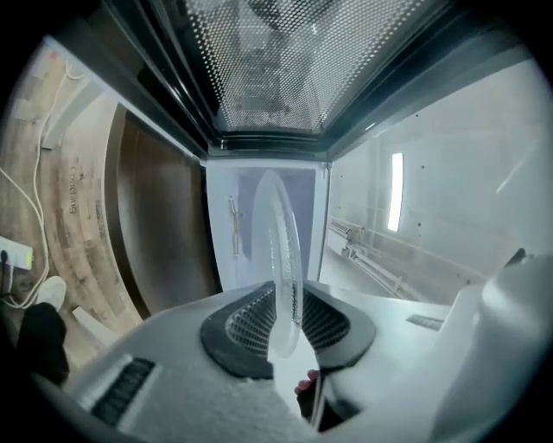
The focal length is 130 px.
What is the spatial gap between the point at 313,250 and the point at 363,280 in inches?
119.89

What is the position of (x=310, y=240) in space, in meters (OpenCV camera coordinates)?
(0.065, 0.046, 0.276)

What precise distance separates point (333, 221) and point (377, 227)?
1436mm

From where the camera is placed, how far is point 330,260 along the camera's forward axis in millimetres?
3310

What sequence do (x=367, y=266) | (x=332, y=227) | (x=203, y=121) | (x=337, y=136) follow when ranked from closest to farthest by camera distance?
(x=203, y=121)
(x=337, y=136)
(x=367, y=266)
(x=332, y=227)

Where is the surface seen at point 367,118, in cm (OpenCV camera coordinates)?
(8.9, -10.3, 9.9)

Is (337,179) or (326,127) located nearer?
(326,127)

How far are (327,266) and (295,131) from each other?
339.7cm

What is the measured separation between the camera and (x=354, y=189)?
11.301ft

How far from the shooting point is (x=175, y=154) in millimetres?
146

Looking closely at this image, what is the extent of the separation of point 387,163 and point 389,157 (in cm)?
14.2

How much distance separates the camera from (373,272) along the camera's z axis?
80.94 inches

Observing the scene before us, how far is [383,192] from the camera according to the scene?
2.498 metres

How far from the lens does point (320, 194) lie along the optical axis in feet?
0.828

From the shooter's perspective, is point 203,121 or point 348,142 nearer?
point 203,121

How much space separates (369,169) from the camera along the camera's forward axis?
285.3 centimetres

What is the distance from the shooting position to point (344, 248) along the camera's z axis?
3134 millimetres

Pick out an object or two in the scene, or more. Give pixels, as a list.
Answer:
- turntable plate [281, 251]
